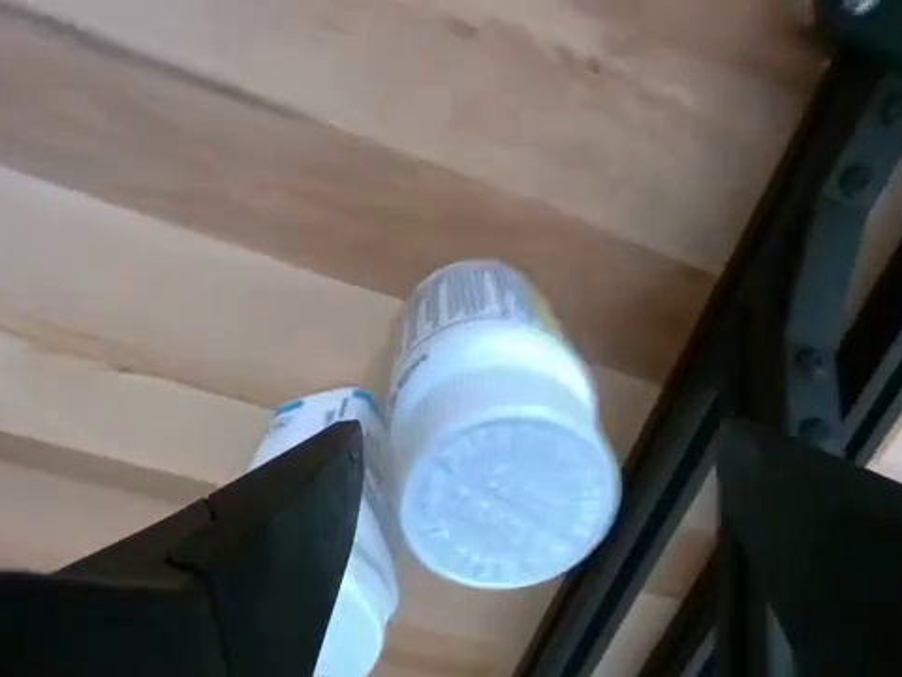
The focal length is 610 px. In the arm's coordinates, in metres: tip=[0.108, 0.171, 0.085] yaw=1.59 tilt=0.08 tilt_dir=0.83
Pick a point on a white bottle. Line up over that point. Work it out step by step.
White bottle: pixel (506, 476)
Where the gripper would land: (540, 410)
Offset right in the picture ≈ -0.006 m
Offset up in the picture ≈ -0.014 m
Picture right, in the arm's axes = (cos(yaw), sin(yaw)) = (cos(1.59), sin(1.59)) = (-0.019, 1.000)
Picture up, in the arm's axes = (-sin(yaw), cos(yaw)) = (-1.000, -0.019)
Move = offset right · picture right + offset up · picture up = -0.006 · (-0.019, 1.000) + (-0.014) · (-1.000, -0.019) = (0.014, -0.006) m
Goal = tip + move = (0.108, 0.171) + (0.014, -0.006) = (0.122, 0.165) m
Distance to move = √(0.014² + (-0.006)²) = 0.015 m
Lined up to begin with (within 0.02 m)? 0.015 < 0.02, so yes
